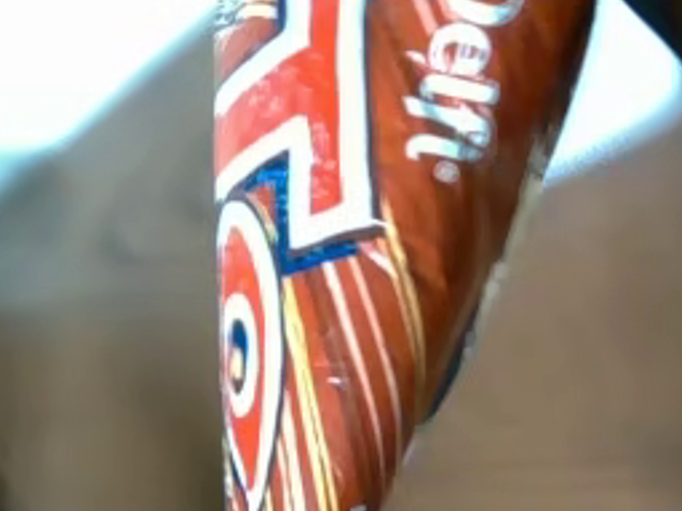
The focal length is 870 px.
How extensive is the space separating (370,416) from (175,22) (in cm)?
42.1

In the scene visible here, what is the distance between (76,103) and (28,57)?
52 mm

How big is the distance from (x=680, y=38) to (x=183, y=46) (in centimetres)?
29.6

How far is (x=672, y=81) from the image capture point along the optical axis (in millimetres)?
230

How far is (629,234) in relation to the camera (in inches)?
9.51

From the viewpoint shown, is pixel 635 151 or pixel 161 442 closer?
pixel 635 151

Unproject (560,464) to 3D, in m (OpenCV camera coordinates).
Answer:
(0.060, 0.058, 0.240)

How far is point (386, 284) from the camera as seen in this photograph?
75 millimetres

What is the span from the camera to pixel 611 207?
0.813ft

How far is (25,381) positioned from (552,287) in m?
0.39

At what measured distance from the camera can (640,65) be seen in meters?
0.22

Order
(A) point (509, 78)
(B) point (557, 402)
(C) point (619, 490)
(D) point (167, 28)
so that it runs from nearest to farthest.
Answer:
(A) point (509, 78)
(C) point (619, 490)
(B) point (557, 402)
(D) point (167, 28)

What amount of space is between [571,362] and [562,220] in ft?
0.14

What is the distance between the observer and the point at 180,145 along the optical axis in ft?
1.47

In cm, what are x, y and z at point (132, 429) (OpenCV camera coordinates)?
(-10.4, 8.6, 42.1)

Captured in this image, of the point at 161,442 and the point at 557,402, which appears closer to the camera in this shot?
the point at 557,402

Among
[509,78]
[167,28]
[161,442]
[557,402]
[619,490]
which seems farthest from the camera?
[167,28]

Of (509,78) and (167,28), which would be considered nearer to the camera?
(509,78)

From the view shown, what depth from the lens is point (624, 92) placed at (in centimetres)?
23.0

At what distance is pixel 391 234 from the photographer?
7.6 centimetres

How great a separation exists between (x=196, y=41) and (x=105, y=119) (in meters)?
0.10

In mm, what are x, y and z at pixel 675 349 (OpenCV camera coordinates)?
(84, 24, 223)

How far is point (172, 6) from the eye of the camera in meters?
0.45
